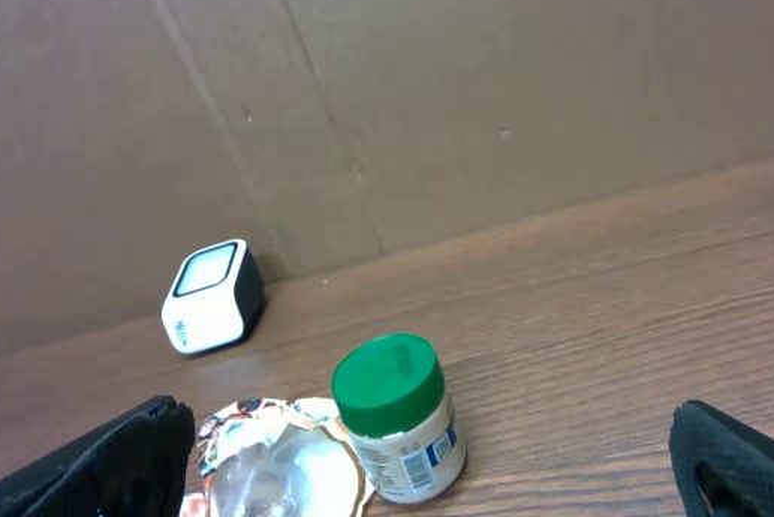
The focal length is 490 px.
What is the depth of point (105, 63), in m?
0.577
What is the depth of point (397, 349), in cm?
30.3
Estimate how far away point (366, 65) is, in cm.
56.3
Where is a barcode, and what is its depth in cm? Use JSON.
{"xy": [416, 462], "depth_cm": 28.0}
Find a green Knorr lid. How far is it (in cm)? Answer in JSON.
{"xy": [387, 379], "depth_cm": 28.2}
